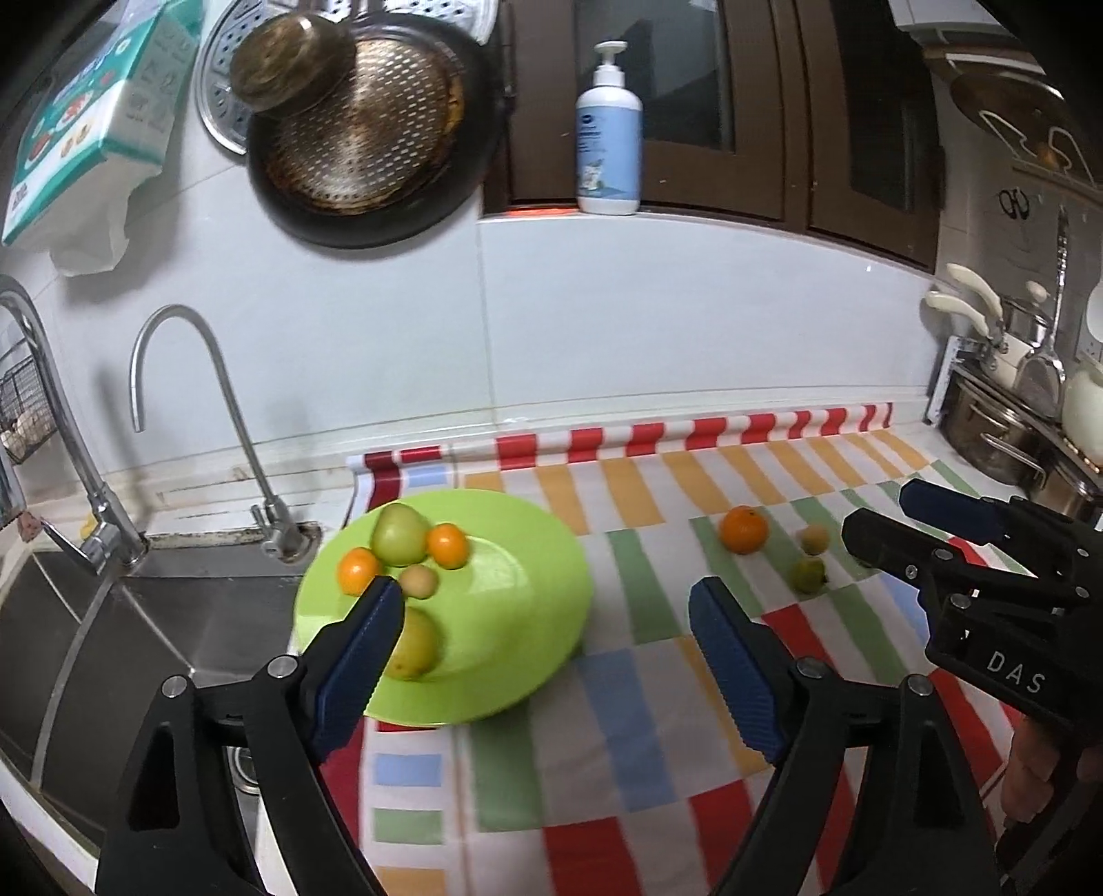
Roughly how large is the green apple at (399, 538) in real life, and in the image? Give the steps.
Actual size ≈ 4.8 cm
Endpoints: (395, 566), (405, 504)
Size in the image = √((405 - 395)² + (566 - 504)²) = 63 px
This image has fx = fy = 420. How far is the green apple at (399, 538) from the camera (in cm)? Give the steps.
Depth = focal length × actual size / size in the image = 420 × 4.8 / 63 = 32.0 cm
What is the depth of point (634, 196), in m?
0.335
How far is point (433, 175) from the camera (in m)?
0.260
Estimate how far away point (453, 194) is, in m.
0.288
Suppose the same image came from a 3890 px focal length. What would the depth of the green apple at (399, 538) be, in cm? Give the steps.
Depth = focal length × actual size / size in the image = 3890 × 4.8 / 63 = 296.4 cm
